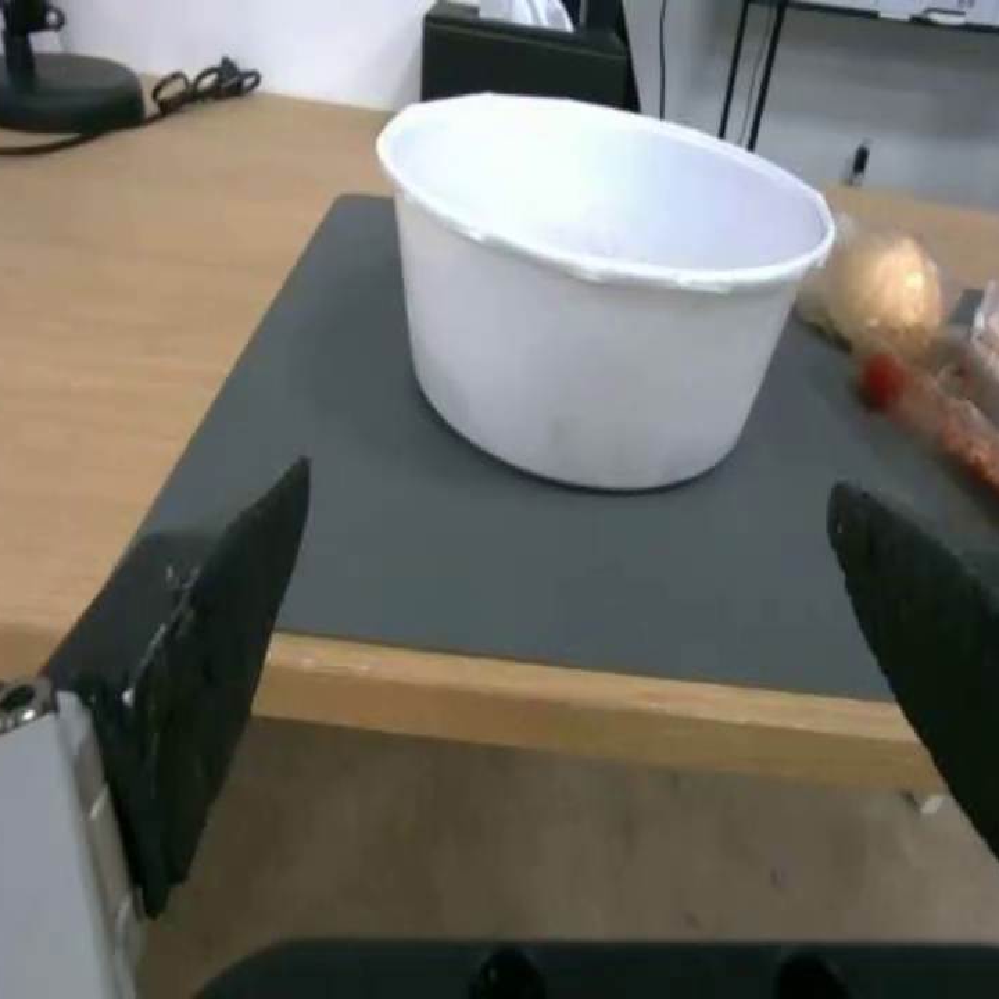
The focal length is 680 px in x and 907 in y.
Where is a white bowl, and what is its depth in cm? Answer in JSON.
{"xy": [604, 279], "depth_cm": 26.2}
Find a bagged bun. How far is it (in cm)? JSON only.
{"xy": [883, 286], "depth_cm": 44.7}
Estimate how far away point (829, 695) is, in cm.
25.6
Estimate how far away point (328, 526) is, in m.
0.288
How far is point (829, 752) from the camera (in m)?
0.249
